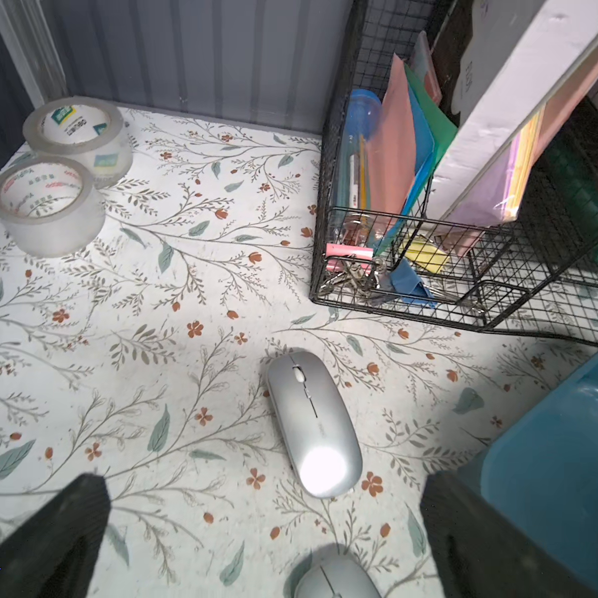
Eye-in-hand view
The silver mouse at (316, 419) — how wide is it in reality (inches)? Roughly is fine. Close to 2 in.
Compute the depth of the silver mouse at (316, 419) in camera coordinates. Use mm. It's about 264 mm away.
